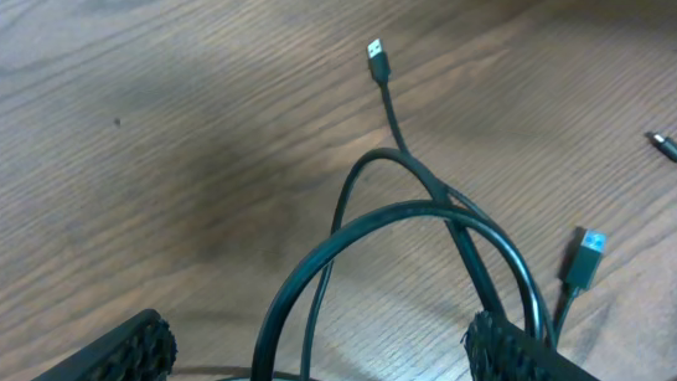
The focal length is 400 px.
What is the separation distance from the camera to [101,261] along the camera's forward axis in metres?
0.269

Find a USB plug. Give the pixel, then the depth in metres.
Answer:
[380,56], 0.316 metres

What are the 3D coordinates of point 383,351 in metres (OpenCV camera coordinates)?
(0.028, 0.102, 0.256)

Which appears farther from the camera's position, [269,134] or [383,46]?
[383,46]

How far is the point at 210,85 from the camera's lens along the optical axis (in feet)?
1.028

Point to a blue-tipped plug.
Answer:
(587, 256)

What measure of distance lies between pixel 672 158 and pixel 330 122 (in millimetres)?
251

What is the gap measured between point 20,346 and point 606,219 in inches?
15.92

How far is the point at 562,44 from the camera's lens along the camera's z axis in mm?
330

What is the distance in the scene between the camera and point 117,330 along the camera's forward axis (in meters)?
0.077

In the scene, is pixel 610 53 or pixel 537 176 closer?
pixel 537 176

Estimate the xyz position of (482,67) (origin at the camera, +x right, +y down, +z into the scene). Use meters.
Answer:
(0.114, -0.097, 0.322)

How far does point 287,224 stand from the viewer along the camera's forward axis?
0.918ft

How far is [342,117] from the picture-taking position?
30.6 cm

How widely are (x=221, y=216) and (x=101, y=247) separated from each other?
8.6cm

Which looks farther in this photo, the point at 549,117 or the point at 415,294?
the point at 549,117

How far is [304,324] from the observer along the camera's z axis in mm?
259

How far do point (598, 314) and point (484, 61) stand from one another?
19.9 centimetres

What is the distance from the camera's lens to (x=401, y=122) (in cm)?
30.6
